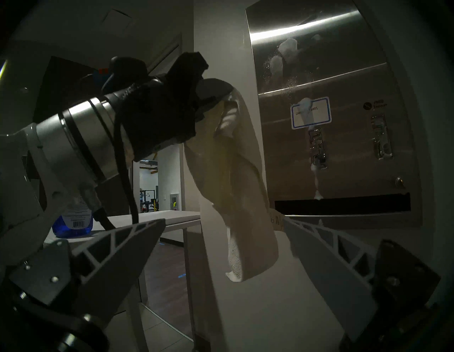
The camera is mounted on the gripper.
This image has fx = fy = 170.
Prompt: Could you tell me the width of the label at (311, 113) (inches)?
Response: 3.3

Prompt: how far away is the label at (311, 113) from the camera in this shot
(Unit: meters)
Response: 0.357

